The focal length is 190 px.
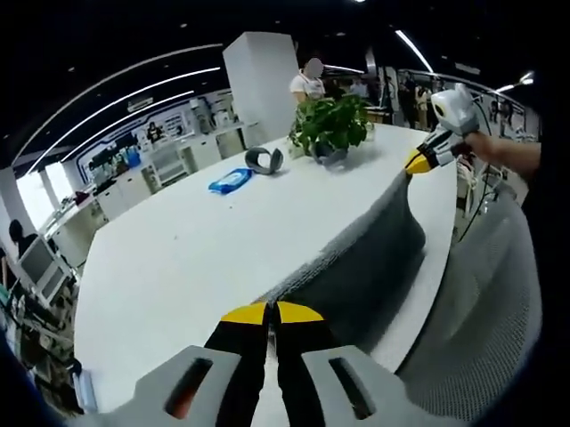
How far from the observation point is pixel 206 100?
4.659 metres

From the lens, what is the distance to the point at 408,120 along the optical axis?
3688 millimetres

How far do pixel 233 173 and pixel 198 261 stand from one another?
0.470 m

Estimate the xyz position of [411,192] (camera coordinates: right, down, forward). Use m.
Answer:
(0.421, -0.076, 0.484)

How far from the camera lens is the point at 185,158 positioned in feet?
8.197

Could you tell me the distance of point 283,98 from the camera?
10.115ft

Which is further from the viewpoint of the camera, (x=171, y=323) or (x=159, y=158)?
(x=159, y=158)

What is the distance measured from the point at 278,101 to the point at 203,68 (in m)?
3.015

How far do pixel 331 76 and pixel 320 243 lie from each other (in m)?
5.628

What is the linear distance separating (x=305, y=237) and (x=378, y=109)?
6.407 ft

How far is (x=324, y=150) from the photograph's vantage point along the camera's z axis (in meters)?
0.753

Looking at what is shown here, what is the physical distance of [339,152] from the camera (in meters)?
0.645

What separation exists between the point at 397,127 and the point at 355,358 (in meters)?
1.820

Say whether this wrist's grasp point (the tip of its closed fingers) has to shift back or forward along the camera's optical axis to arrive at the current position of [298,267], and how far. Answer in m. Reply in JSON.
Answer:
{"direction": "forward", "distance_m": 0.230}

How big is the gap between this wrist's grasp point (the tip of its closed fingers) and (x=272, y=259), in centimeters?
26.3

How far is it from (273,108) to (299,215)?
326.0cm

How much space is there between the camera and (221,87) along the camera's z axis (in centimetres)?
463.5

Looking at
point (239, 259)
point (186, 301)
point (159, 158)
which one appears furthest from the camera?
point (159, 158)

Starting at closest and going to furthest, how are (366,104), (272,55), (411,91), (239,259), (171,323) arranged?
(171,323) → (239,259) → (366,104) → (272,55) → (411,91)

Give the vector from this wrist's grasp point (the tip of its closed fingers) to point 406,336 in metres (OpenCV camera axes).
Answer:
(0.197, 0.131, 0.066)

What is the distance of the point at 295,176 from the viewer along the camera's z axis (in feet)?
2.298

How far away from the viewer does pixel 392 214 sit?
227mm

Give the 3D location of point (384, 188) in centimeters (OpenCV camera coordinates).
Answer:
(34.1, -9.2, 53.1)

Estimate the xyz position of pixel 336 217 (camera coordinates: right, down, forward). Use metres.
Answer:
(0.146, 0.002, 0.456)

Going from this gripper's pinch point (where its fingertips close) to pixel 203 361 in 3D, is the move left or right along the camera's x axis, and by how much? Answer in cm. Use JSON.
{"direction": "left", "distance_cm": 2.4}

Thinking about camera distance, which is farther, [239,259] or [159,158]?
[159,158]
